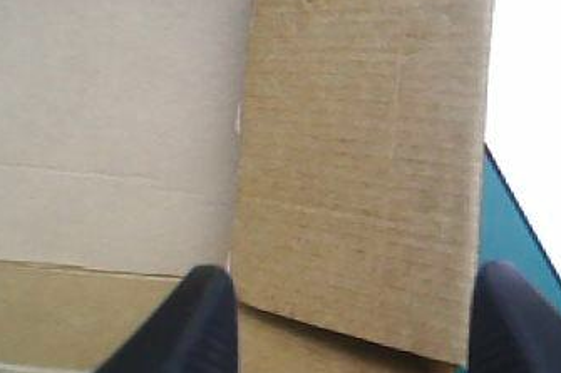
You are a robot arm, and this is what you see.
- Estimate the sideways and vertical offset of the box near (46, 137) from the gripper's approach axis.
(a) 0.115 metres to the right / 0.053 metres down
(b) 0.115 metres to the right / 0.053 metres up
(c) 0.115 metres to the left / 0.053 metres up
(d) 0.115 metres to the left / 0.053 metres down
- d
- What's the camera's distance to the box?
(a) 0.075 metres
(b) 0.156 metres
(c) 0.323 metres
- c
